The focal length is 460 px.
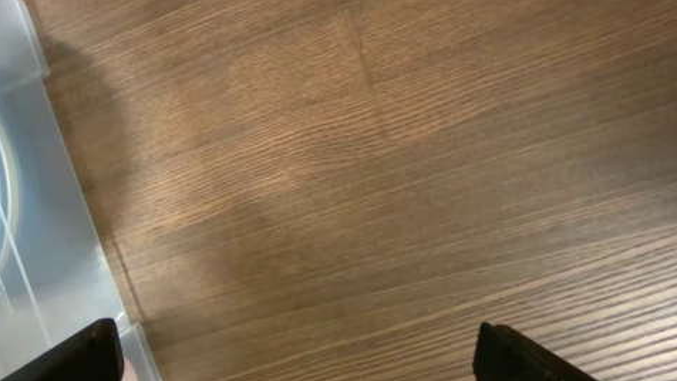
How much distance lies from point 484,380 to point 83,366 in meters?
0.074

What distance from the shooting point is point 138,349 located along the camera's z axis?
34.6cm

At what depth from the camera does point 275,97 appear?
0.327 m

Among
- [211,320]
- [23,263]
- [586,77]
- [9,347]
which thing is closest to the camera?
[9,347]

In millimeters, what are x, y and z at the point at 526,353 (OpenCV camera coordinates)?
(31, 27, 79)

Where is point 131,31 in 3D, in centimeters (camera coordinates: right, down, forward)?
(-15.4, -11.8, 33.0)

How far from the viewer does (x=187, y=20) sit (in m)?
0.326

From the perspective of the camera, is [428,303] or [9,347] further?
[428,303]

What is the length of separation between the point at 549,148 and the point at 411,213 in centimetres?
10.2

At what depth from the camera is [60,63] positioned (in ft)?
1.101

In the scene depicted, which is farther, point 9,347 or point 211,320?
point 211,320

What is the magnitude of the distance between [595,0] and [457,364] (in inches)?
10.38

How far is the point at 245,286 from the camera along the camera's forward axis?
1.118 feet

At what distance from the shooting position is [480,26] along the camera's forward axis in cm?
31.4

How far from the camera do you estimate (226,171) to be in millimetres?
334

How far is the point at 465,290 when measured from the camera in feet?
1.082

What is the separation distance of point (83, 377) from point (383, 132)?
0.269 meters

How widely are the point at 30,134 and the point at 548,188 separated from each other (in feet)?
1.180

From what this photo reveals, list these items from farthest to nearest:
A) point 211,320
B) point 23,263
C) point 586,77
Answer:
point 211,320
point 586,77
point 23,263

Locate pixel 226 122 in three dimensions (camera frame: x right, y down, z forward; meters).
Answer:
(-0.082, -0.049, 0.331)

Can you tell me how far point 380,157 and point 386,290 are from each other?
0.312ft

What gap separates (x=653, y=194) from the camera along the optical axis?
1.037 feet

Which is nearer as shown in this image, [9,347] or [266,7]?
[9,347]
